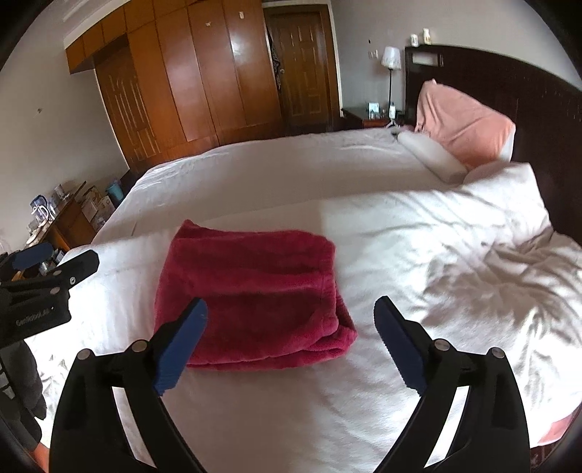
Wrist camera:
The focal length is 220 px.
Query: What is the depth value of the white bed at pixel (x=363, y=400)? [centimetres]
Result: 29.5 centimetres
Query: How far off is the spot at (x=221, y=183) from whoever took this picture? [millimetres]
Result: 1122 millimetres
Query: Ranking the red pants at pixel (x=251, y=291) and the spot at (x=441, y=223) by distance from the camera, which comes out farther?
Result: the spot at (x=441, y=223)
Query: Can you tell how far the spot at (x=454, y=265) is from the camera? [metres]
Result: 0.396 metres
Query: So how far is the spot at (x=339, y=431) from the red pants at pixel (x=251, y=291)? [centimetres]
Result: 28.0 centimetres
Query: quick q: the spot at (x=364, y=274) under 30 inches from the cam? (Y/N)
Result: Y
